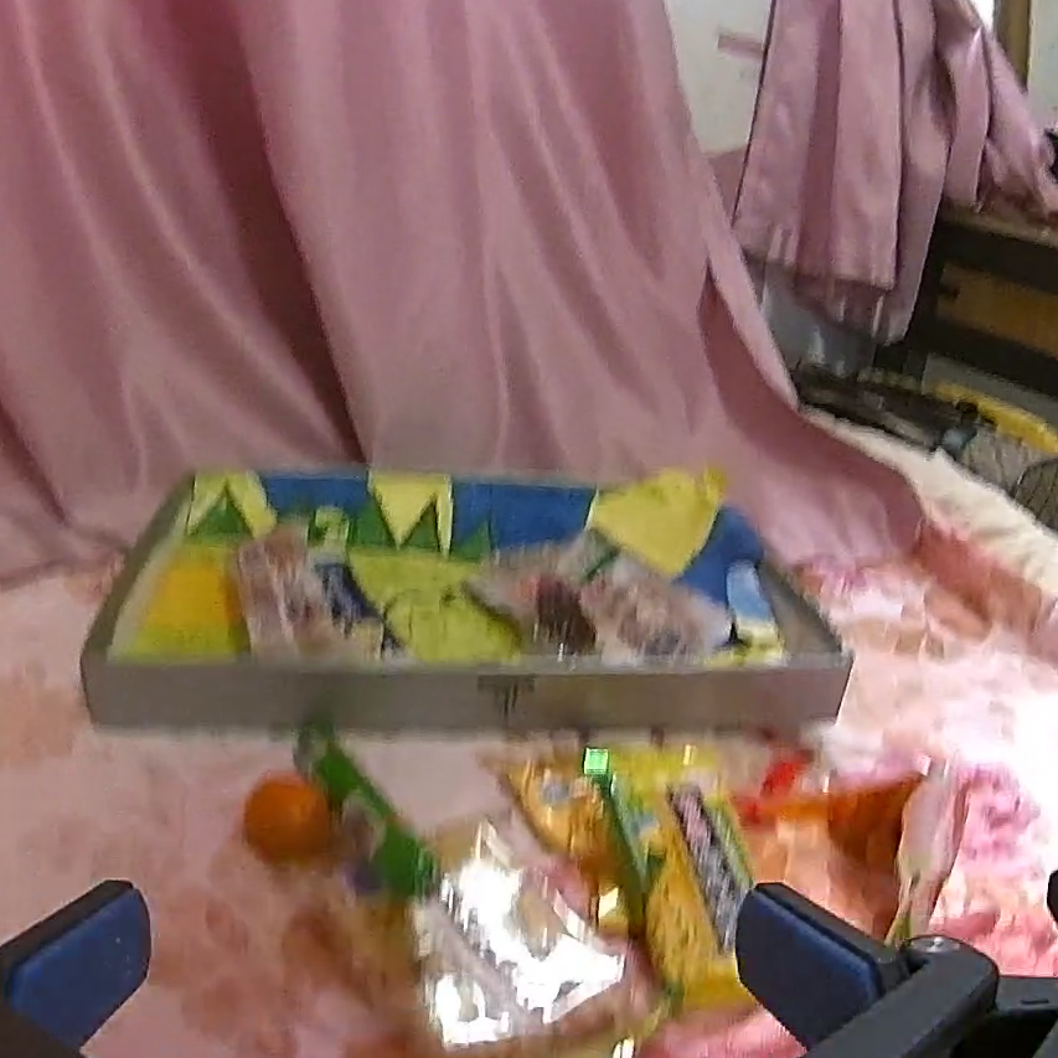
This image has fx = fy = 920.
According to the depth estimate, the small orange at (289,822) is 32.1 centimetres from the camera.
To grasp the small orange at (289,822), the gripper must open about 3.3 centimetres.
